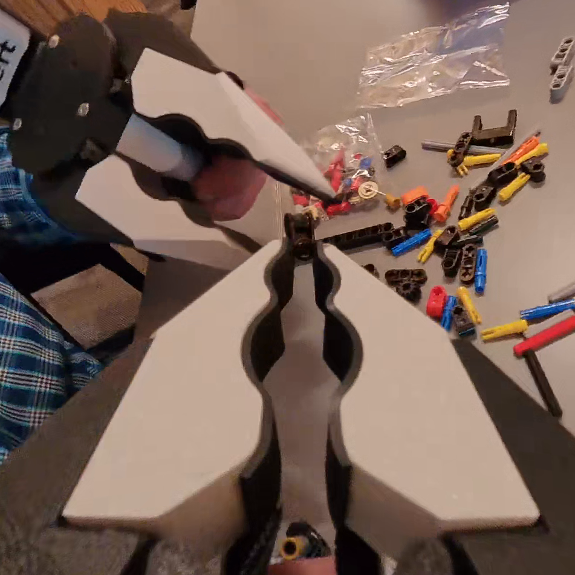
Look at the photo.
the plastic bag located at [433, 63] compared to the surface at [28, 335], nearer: surface at [28, 335]
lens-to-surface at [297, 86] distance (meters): 0.433
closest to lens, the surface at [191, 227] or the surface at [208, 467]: surface at [208, 467]
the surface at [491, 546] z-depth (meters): 0.060
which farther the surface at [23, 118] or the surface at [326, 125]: surface at [326, 125]
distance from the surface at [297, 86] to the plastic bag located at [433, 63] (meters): 0.128
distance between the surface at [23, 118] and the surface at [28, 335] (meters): 0.126
